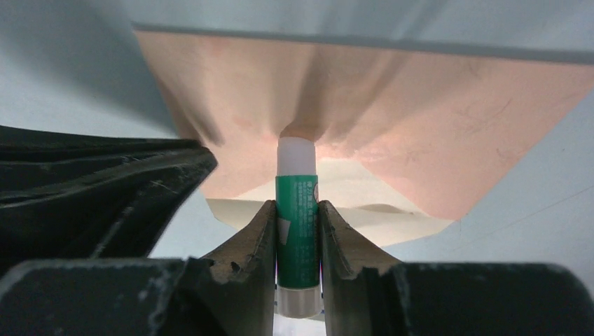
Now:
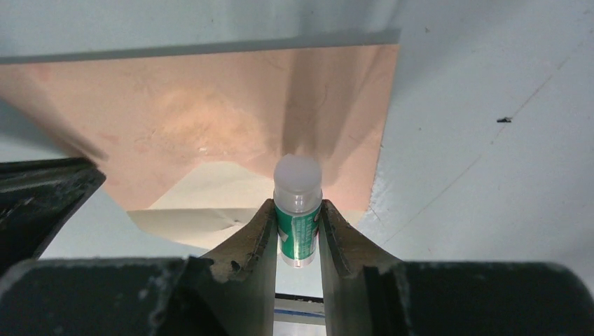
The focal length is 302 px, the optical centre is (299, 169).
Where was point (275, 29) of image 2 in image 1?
[501, 37]
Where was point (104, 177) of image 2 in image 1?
[216, 163]
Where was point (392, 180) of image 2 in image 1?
[502, 195]
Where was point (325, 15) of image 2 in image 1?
[564, 30]
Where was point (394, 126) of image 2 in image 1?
[544, 145]
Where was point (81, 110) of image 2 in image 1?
[230, 91]
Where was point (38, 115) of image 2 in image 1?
[177, 90]
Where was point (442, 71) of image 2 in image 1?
out of view
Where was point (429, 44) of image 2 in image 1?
out of view
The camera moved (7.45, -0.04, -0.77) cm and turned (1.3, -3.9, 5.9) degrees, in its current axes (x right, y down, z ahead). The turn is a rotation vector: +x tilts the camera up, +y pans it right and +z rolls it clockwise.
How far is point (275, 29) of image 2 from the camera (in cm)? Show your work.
Same point in image 1: (501, 37)
Lens distortion: small
Without the rotation = (501, 37) rotated by (-1.3, 3.9, -5.9) degrees = (515, 17)
Parallax in x = 515 - 275 = 240 px
Pixels from centre = 515 - 299 = 216 px
Depth = (focal length × move right - pixels from centre × move ahead) / parallax = (302 × 7.45 - 216 × (-0.77)) / 240 = (2249.9 - (-166.32)) / 240 = 2416.22 / 240 = 10.1 cm
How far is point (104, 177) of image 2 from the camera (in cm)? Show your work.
Same point in image 1: (216, 163)
Lens distortion: small
Without the rotation = (216, 163) rotated by (-1.3, 3.9, -5.9) degrees = (238, 177)
Parallax in x = 238 - 104 = 134 px
Pixels from centre = 238 - 299 = -61 px
Depth = (focal length × move right - pixels from centre × move ahead) / parallax = (302 × 7.45 - (-61) × (-0.77)) / 134 = (2249.9 - 46.97) / 134 = 2202.93 / 134 = 16.4 cm
